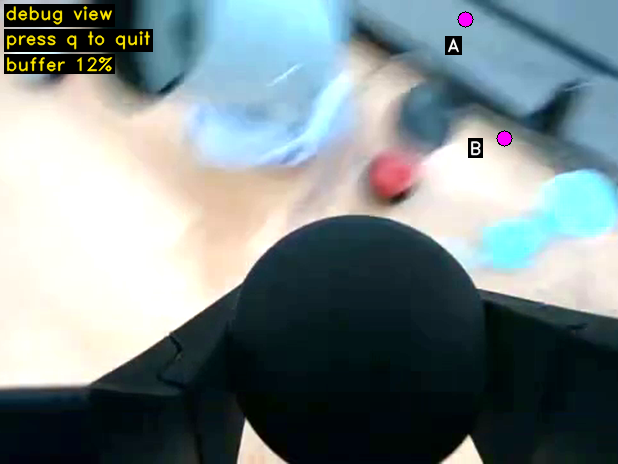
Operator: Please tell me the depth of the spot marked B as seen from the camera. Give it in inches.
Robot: ~16.1 inches
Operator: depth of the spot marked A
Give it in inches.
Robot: ~18.0 inches
